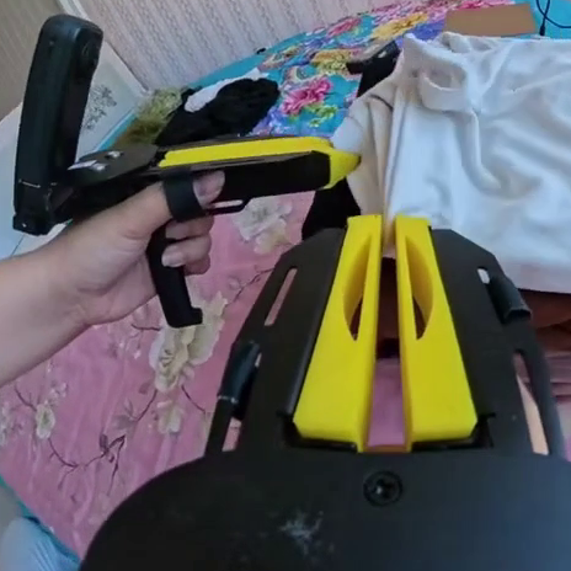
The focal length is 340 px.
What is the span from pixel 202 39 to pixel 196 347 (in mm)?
2131

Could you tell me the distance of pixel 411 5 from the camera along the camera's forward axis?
1.26 meters

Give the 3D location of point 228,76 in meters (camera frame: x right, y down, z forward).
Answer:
(-0.390, -1.163, 1.765)

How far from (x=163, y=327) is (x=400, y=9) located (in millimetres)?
1749

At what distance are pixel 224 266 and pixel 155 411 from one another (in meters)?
0.33

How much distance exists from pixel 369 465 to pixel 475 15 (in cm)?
154.5

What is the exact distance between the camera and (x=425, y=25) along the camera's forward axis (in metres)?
1.04

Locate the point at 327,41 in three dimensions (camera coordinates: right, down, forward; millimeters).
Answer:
(149, -1183, 1404)

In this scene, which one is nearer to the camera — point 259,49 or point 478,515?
point 478,515

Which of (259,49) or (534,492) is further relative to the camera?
(259,49)

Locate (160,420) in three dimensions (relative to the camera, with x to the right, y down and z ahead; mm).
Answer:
(-239, 251, 622)

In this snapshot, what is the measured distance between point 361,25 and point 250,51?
0.85 metres

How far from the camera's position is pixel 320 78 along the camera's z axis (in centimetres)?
112.0

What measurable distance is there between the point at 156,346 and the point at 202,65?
6.919 feet

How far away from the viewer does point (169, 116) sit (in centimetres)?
156.4

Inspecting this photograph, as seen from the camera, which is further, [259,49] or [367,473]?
[259,49]

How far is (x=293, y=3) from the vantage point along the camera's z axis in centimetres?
157.1

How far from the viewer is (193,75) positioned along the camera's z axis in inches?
84.82

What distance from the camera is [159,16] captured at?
5.954 feet

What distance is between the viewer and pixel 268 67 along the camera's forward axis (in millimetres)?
1504

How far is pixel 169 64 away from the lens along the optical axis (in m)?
2.12
